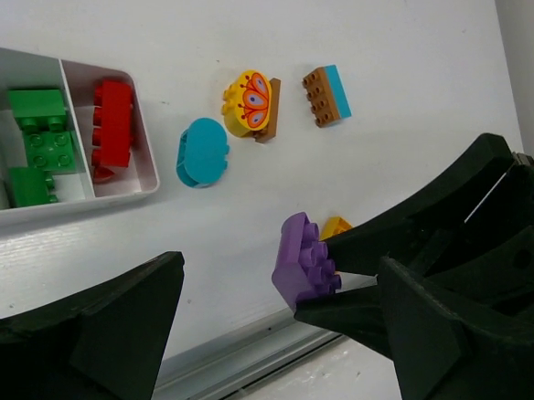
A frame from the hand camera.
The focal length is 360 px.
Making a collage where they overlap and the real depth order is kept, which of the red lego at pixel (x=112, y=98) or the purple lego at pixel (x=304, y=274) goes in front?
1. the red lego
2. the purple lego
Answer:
2.
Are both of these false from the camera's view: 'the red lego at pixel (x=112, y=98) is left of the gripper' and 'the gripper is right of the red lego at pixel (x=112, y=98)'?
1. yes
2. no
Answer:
2.
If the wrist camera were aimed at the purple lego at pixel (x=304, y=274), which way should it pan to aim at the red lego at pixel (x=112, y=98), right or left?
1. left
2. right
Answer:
1.
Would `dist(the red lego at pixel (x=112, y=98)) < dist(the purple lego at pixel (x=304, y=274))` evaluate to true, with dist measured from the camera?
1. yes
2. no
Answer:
2.
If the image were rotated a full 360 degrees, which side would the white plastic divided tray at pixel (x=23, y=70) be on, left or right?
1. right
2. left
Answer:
2.
